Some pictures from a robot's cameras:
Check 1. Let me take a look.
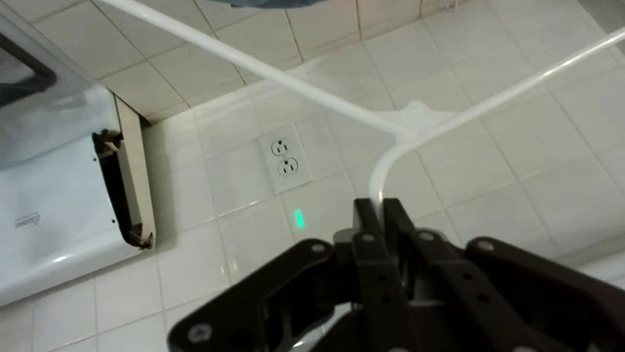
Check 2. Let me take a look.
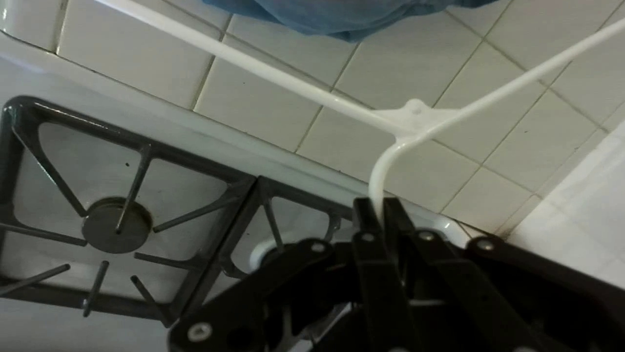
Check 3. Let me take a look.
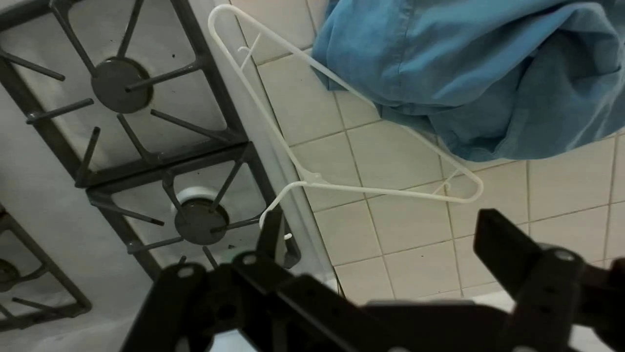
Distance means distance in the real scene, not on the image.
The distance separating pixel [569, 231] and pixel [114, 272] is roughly seventy-four centimetres.
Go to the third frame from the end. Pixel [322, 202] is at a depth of fifty-nine centimetres.
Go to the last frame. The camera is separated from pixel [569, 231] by fifty-five centimetres.
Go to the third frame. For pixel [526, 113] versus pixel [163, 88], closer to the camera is pixel [526, 113].
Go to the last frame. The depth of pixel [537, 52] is thirty-five centimetres.
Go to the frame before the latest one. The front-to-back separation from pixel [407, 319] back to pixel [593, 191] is forty centimetres.
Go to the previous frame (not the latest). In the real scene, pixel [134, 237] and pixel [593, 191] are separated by fifty-nine centimetres, point to point.
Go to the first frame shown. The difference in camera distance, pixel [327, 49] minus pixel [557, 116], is eleven centimetres.
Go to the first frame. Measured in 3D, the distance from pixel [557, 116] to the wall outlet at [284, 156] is forty-four centimetres.
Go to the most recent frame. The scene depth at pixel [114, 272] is sixty-one centimetres.
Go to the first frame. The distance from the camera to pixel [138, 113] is sixty-seven centimetres.
